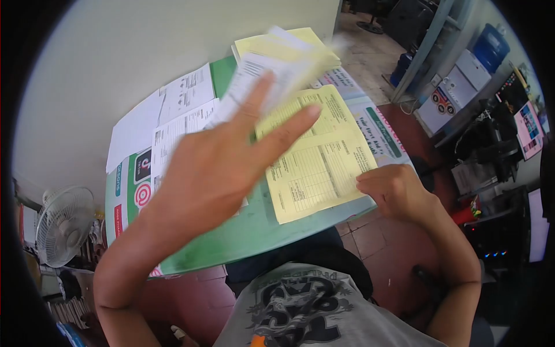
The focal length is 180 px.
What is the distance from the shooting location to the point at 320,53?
1.435 feet

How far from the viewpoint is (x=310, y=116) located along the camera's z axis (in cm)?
14.1

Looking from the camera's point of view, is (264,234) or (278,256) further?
(278,256)

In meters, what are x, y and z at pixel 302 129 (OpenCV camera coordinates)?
(0.015, -0.037, 0.136)

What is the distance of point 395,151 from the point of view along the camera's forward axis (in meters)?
0.354

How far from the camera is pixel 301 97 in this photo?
0.390m

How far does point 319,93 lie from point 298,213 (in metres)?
0.284

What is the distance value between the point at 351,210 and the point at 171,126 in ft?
1.553

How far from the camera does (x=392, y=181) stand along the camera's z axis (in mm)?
207

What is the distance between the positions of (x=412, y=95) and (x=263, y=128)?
176.0cm

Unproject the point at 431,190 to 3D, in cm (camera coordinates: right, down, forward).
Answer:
(116.6, 10.6, 102.5)

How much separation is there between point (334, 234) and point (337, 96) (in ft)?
1.281

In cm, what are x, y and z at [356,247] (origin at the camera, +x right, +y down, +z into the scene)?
(44.4, 42.6, 93.7)

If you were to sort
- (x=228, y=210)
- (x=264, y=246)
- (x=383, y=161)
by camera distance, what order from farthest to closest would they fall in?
(x=383, y=161) → (x=264, y=246) → (x=228, y=210)

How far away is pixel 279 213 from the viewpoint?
0.304 meters

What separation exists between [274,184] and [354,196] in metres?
0.148

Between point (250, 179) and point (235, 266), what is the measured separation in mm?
449

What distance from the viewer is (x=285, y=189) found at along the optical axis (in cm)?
31.9

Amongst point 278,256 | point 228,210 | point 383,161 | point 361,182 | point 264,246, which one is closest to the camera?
point 228,210

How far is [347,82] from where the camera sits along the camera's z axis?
1.425 feet

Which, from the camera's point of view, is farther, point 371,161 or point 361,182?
point 371,161

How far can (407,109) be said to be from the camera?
3.975 ft

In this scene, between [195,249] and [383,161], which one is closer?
[195,249]
